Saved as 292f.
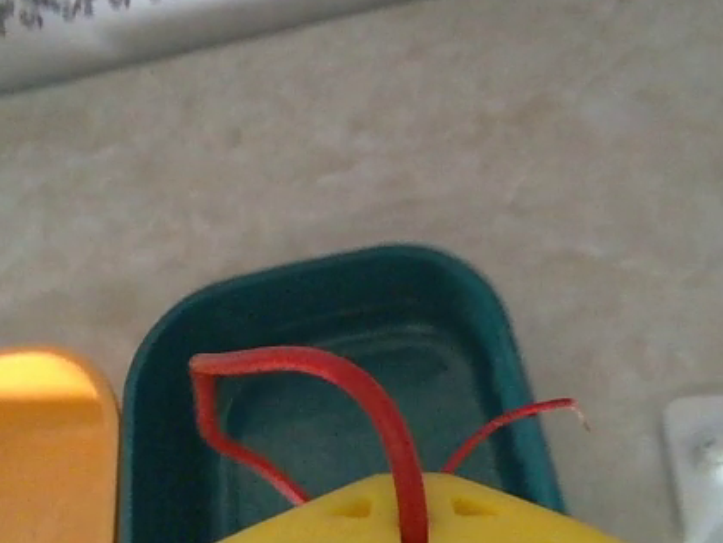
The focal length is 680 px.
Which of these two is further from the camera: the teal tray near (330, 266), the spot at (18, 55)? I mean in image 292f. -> spot at (18, 55)
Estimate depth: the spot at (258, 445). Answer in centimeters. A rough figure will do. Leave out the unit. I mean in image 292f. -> 33
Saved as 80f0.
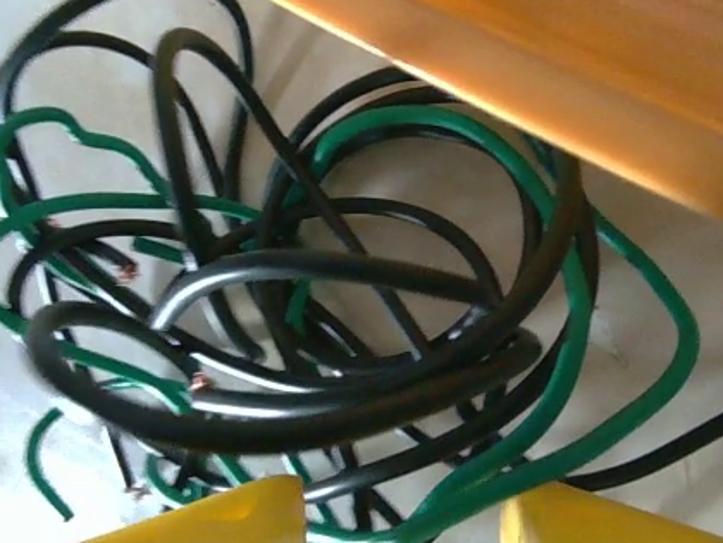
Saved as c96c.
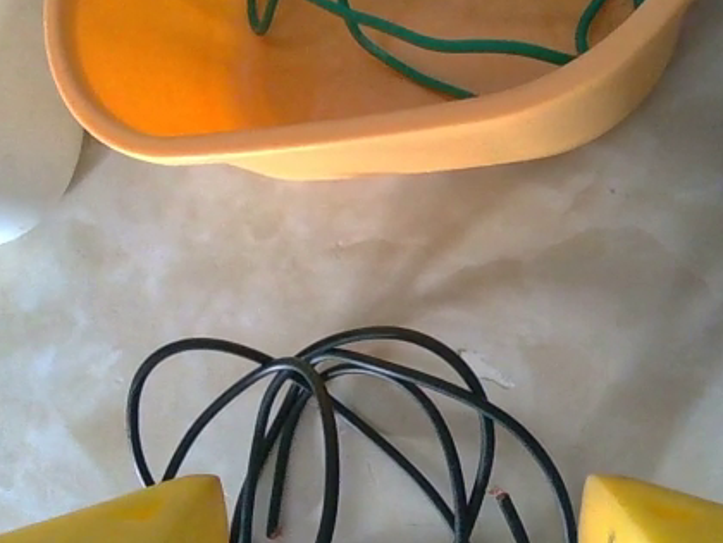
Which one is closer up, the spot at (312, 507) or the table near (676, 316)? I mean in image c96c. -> table near (676, 316)
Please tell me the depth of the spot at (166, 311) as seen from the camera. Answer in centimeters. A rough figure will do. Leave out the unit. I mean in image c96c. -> 23
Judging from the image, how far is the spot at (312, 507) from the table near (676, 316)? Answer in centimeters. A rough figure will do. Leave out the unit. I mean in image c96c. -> 11
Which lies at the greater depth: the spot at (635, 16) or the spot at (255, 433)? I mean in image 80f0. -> spot at (635, 16)
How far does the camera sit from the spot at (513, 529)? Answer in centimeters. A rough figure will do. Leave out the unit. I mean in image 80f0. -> 8
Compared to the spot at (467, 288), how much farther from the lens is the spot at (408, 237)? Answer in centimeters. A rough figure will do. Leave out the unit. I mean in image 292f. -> 8
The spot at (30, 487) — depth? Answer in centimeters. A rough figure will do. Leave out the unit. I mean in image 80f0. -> 21
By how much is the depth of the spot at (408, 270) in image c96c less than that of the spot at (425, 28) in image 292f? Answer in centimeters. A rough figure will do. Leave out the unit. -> 25
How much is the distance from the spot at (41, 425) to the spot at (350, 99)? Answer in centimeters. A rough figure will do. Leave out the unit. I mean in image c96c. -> 16
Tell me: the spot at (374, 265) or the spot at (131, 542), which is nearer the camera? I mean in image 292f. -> spot at (131, 542)
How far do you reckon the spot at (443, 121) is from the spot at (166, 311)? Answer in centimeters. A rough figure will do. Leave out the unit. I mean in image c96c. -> 14
